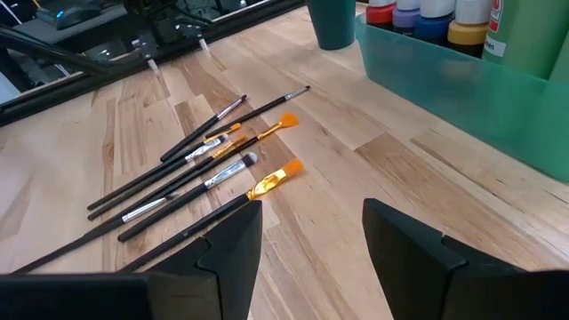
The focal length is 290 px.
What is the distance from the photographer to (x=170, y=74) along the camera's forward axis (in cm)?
51.8

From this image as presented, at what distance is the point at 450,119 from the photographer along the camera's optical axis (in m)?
0.251

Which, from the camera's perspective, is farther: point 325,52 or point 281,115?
point 325,52

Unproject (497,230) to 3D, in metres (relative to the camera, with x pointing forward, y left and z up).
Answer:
(0.174, -0.127, -0.043)

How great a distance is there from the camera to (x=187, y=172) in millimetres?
285

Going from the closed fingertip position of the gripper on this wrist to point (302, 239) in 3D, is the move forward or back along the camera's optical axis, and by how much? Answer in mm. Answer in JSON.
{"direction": "forward", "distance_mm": 93}

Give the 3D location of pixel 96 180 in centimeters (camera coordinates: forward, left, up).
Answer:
(31.8, 21.6, -2.2)

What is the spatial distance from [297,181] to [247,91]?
0.649 ft

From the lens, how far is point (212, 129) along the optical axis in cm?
34.3

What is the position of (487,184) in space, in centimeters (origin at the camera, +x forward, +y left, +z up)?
(20.0, -13.8, -1.7)

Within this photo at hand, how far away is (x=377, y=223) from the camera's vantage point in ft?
0.297

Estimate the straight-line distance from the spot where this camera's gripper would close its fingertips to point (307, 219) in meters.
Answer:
0.108

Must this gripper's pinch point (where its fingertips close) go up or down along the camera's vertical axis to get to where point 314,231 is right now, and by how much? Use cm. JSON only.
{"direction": "down", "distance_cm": 3.2}

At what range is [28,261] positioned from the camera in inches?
9.73

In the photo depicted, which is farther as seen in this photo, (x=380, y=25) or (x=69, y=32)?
(x=69, y=32)

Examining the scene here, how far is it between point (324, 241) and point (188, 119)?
259 millimetres

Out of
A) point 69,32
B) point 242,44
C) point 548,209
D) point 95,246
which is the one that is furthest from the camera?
point 69,32

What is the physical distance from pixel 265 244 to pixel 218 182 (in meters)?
0.086

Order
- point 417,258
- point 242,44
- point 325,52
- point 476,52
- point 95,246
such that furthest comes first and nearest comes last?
point 242,44 → point 325,52 → point 95,246 → point 476,52 → point 417,258

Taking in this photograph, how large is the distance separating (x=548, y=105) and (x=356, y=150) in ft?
0.430

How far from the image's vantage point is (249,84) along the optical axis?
40.7cm

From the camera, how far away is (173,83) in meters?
0.481

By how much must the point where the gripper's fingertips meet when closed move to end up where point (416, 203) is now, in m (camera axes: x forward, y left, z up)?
(0.093, -0.079, -0.012)

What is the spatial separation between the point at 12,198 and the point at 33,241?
10.8 cm

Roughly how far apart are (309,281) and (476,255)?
13.0cm

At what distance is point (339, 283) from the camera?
0.569ft

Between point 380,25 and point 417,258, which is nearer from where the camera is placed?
point 417,258
